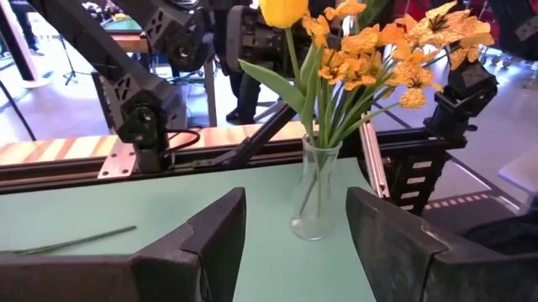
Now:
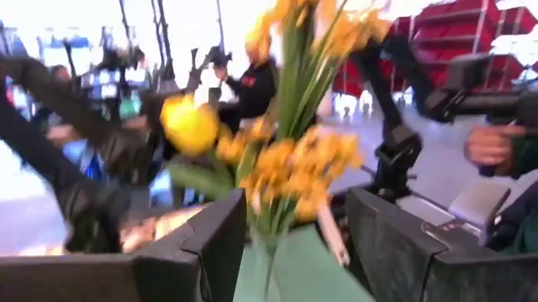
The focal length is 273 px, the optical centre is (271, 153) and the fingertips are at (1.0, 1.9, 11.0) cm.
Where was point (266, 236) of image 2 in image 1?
[322, 146]
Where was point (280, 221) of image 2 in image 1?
[340, 132]
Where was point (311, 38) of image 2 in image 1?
out of view
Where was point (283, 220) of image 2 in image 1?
[343, 131]
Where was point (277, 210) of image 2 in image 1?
[339, 123]
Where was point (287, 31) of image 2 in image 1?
out of view
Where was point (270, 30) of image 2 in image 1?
out of view
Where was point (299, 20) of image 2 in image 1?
out of view
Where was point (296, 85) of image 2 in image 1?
out of view
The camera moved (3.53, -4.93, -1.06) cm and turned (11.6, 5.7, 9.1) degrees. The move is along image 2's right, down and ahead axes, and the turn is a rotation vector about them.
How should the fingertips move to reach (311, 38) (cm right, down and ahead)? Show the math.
In image 1: out of view, so can't triangulate
Depth ≈ 21.5 cm
Right of the camera ≈ 3.1 cm
Down from the camera ≈ -9.2 cm
From the fingertips = (right, down, depth) - fingertips = (3.1, -9.2, 21.5) - (1.0, 1.9, 11.0) = (2.1, -11.1, 10.5) cm
Between the fingers? no
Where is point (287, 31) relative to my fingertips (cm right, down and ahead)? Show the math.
In image 1: out of view, so can't triangulate
Depth ≈ 21.7 cm
Right of the camera = (x - centre x) * depth / focal length = (287 - 271) * 21.7 / 273 = 1.3 cm
Down from the camera = (y - centre y) * depth / focal length = (31 - 153) * 21.7 / 273 = -9.7 cm
From the fingertips = (right, down, depth) - fingertips = (1.3, -9.7, 21.7) - (1.0, 1.9, 11.0) = (0.3, -11.6, 10.7) cm
Between the fingers? no
